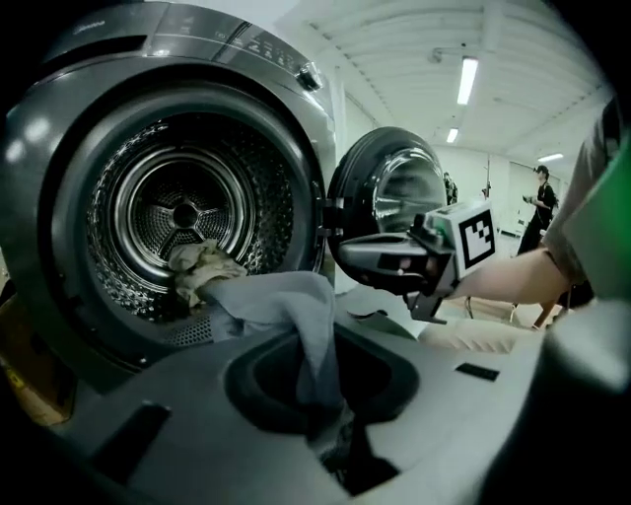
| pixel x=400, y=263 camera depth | 156 mm |
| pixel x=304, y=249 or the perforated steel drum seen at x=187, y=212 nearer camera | Pixel x=304, y=249 |
